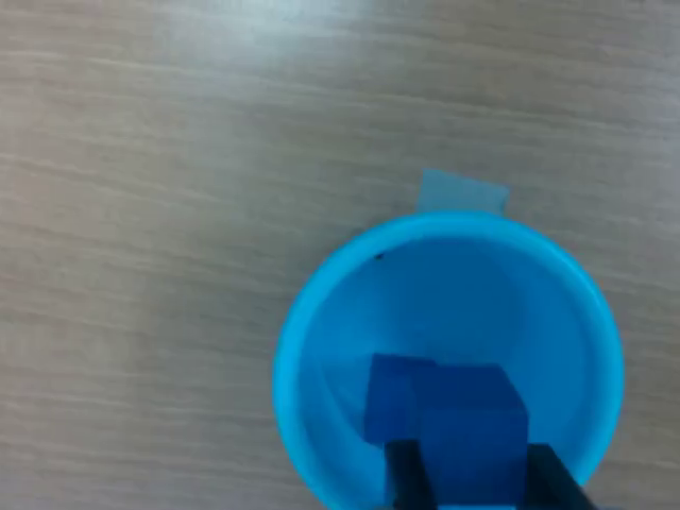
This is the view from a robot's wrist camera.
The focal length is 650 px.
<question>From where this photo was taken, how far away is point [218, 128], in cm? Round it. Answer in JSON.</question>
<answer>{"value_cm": 25}</answer>
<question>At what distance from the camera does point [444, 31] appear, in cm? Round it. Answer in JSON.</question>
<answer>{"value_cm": 24}</answer>
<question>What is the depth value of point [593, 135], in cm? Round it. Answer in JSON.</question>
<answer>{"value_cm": 25}</answer>
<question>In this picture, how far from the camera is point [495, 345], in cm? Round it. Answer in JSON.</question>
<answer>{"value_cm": 25}</answer>
